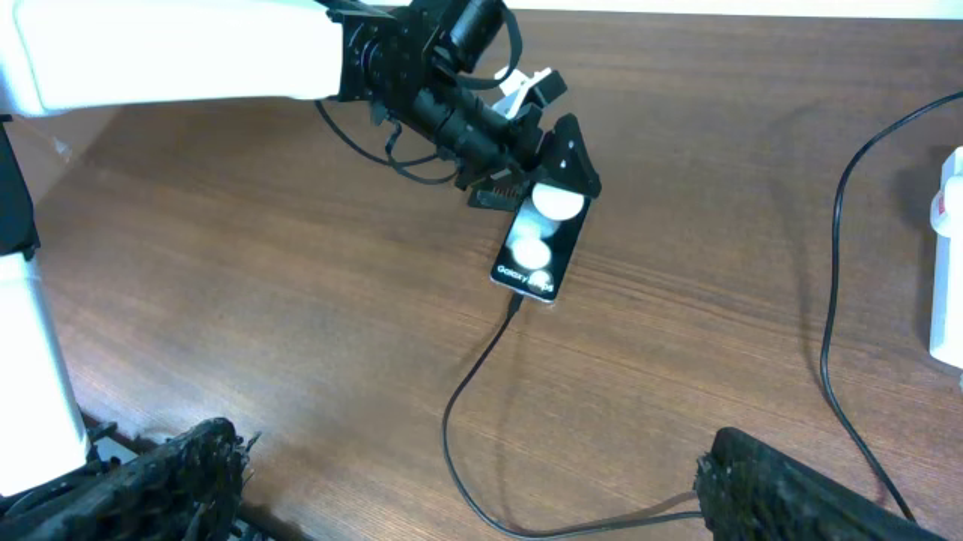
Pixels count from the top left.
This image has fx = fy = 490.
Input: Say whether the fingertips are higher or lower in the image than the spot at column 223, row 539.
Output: Higher
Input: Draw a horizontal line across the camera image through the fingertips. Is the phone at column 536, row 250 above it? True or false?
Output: True
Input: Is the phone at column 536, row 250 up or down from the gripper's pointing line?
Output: Down
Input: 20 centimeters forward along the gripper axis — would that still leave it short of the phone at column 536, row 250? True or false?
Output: True
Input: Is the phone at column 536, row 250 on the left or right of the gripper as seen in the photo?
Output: Right
